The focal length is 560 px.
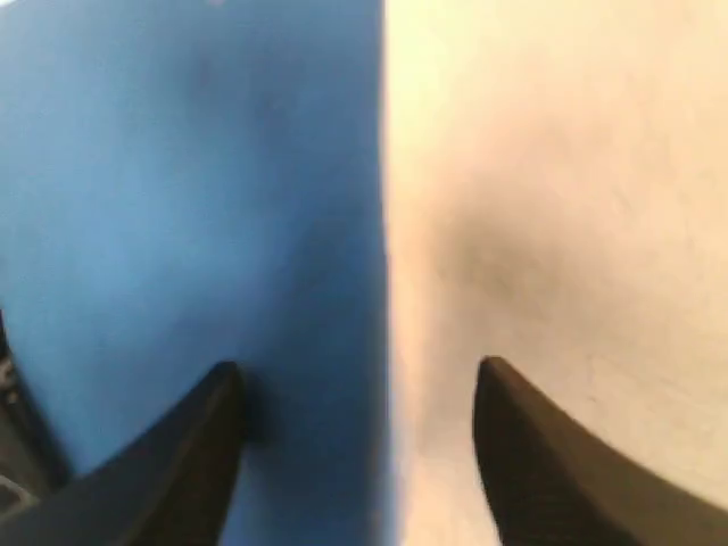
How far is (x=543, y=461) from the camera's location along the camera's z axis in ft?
0.262

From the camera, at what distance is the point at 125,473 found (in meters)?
0.077

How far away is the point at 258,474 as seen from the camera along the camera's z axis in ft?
0.388

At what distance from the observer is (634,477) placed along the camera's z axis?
0.246 ft

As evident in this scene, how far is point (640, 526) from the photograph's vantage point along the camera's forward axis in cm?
6.2

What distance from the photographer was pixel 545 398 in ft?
0.320

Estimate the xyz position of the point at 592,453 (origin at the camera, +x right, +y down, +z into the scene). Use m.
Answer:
(0.033, 0.029, 0.081)

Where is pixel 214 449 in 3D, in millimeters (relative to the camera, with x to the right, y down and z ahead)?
(-23, 32, 90)

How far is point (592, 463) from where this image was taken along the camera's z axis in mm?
78

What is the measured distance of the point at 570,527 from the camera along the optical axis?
0.224 ft

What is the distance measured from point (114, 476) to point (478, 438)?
66mm

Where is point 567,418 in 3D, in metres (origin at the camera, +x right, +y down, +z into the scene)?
(0.033, 0.027, 0.091)

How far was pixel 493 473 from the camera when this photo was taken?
0.102 meters
